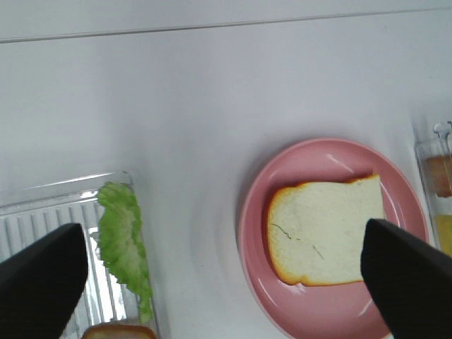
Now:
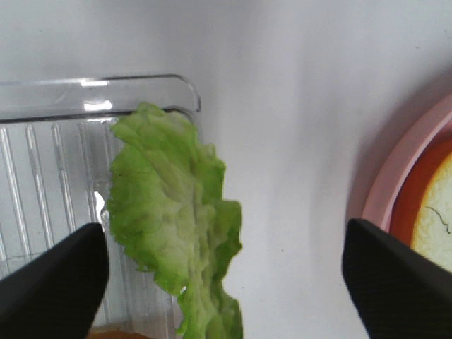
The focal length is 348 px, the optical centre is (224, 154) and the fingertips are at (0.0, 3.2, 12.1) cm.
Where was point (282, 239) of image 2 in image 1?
[201, 258]
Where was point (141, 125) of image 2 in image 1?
[107, 191]
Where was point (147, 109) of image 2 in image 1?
[107, 183]
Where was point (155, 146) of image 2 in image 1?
[113, 200]
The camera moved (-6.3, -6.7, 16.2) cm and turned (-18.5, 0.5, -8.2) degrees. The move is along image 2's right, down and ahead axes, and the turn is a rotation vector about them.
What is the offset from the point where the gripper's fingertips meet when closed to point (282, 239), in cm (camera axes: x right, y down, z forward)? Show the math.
Same point in image 1: (201, 258)
Lens distortion: small
With the camera's turn undone = (201, 258) rotated by (18.5, -0.5, 8.2) degrees = (193, 139)
Shift in y = 139 - 239 = -100 px
Pixels from centre = 139 - 154 = -15 px
Depth = (focal length × move down - pixels from centre × move ahead) / shift = (348 × (-6.7) - (-15) × 16.2) / (-100) = (-2331.6 - (-243)) / (-100) = -2088.6 / (-100) = 20.9 cm
Right of the camera = (x - centre x) × depth / focal length = (282 - 224) × 20.9 / 348 = 3.5 cm
Down from the camera = (y - centre y) × depth / focal length = (239 - 154) × 20.9 / 348 = 5.1 cm
From the fingertips = (right, down, depth) - fingertips = (3.5, 5.1, 20.9) - (0.0, 3.2, 12.1) = (3.5, 1.9, 8.8) cm
Between the fingers? no
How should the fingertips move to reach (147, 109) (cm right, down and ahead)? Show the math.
Same point in image 1: (107, 183)
Lens distortion: small
With the camera's turn undone = (107, 183) rotated by (18.5, -0.5, 8.2) degrees = (105, 51)
Shift in y = 51 - 109 = -58 px
Pixels from centre = 51 - 154 = -103 px
Depth = (focal length × move down - pixels from centre × move ahead) / shift = (348 × (-6.7) - (-103) × 16.2) / (-58) = (-2331.6 - (-1668.6)) / (-58) = -663 / (-58) = 11.4 cm
Right of the camera = (x - centre x) × depth / focal length = (147 - 224) × 11.4 / 348 = -2.5 cm
Down from the camera = (y - centre y) × depth / focal length = (109 - 154) × 11.4 / 348 = -1.5 cm
From the fingertips = (right, down, depth) - fingertips = (-2.5, -1.5, 11.4) - (0.0, 3.2, 12.1) = (-2.5, -4.7, -0.7) cm
Between the fingers? no
